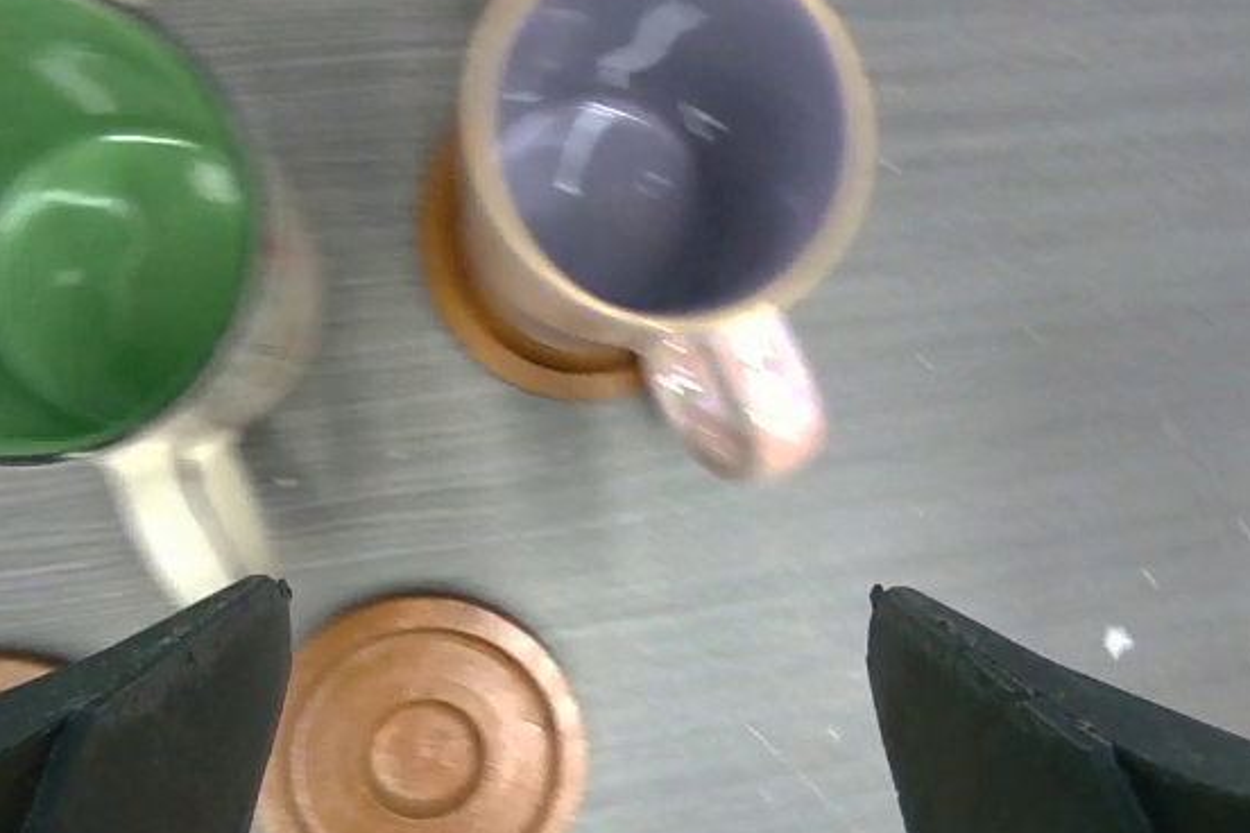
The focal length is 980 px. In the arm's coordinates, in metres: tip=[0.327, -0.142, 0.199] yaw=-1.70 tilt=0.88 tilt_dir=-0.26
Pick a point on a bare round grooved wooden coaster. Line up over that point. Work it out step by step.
Bare round grooved wooden coaster: at (424, 757)
Spot straight below the gripper: (495, 526)
Error right in the image: about -0.023 m
Error up in the image: about -0.077 m
Image right, in the arm's axes = (cos(yaw), sin(yaw)) = (cos(-1.70), sin(-1.70)) = (-0.129, -0.992)
Image up, in the arm's axes = (-sin(yaw), cos(yaw)) = (0.992, -0.129)
Move = error right * image right + error up * image up = -0.023 * (-0.129, -0.992) + (-0.077) * (0.992, -0.129) = (-0.073, 0.033) m
Goal = tip + move = (0.327, -0.142) + (-0.073, 0.033) = (0.254, -0.109) m
Distance to move = sqrt((-0.073)^2 + 0.033^2) = 0.080 m
Lined up before the move (within 0.02 m)? 0.080 >= 0.02, so no
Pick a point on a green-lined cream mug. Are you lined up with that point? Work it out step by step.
Green-lined cream mug: at (7, 211)
Spot straight below the gripper: (495, 526)
Error right in the image: about -0.142 m
Error up in the image: about 0.092 m
Image right, in the arm's axes = (cos(yaw), sin(yaw)) = (cos(-1.70), sin(-1.70)) = (-0.129, -0.992)
Image up, in the arm's axes = (-sin(yaw), cos(yaw)) = (0.992, -0.129)
Move = error right * image right + error up * image up = -0.142 * (-0.129, -0.992) + 0.092 * (0.992, -0.129) = (0.110, 0.129) m
Goal = tip + move = (0.327, -0.142) + (0.110, 0.129) = (0.437, -0.013) m
Distance to move = sqrt(0.110^2 + 0.129^2) = 0.170 m
Lined up (within 0.02 m)? 0.170 >= 0.02, so no
